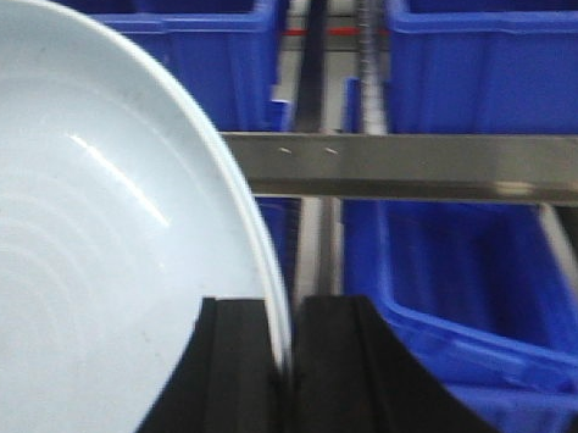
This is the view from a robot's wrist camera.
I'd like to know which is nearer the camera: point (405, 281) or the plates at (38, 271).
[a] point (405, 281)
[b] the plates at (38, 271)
b
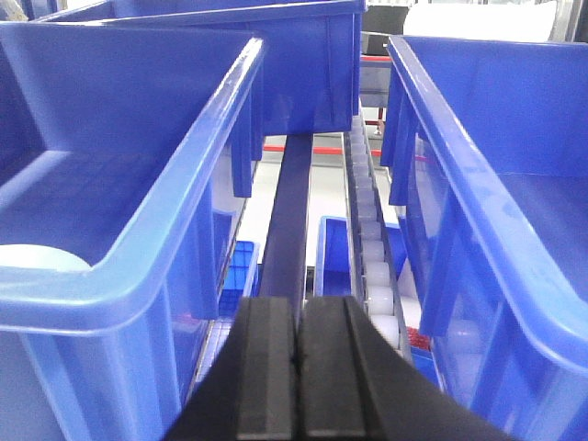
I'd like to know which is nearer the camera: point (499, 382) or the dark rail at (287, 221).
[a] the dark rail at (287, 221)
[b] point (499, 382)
b
